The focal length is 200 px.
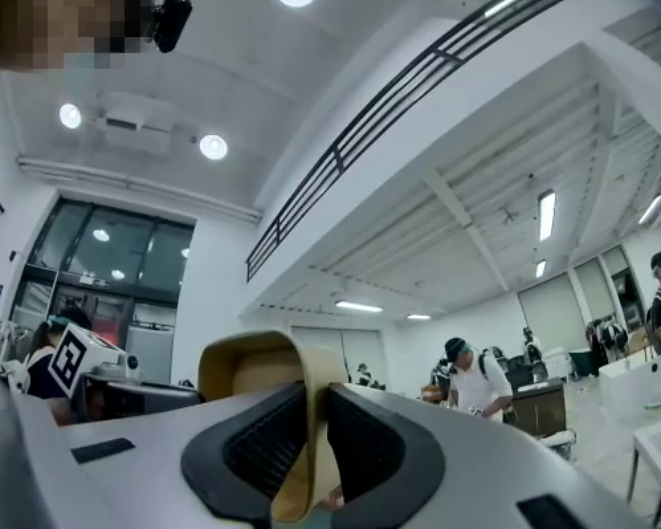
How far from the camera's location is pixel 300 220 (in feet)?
8.224

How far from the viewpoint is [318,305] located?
458.4cm

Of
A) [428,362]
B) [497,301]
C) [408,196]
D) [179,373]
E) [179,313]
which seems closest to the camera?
[408,196]

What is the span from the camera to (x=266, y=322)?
13.461 ft

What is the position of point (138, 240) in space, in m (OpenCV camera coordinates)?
(-4.082, -0.627, 3.300)

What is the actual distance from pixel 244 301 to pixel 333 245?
7.826ft

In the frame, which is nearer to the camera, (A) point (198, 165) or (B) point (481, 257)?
(B) point (481, 257)

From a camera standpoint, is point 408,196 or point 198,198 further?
point 198,198

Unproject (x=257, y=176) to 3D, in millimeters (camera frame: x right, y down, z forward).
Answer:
(-1722, -2139, 4551)

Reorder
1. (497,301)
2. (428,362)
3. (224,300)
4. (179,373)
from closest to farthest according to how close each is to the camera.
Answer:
1. (179,373)
2. (224,300)
3. (497,301)
4. (428,362)

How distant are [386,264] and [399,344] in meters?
4.624

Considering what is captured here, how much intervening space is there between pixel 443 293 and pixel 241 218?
5.378m

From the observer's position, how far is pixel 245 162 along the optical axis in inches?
163.24

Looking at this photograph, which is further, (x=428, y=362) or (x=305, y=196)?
(x=428, y=362)

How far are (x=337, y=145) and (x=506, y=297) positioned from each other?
582.4 centimetres

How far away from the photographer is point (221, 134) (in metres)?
3.495

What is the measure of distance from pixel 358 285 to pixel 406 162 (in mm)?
2513

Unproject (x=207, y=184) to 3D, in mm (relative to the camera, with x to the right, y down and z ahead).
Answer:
(-2923, -1983, 4276)

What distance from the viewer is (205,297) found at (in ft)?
11.674

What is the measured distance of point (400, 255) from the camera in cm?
285.6

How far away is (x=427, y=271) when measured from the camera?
134.82 inches

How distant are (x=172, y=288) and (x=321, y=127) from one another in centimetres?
414.3

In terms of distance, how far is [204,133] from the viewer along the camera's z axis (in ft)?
11.046
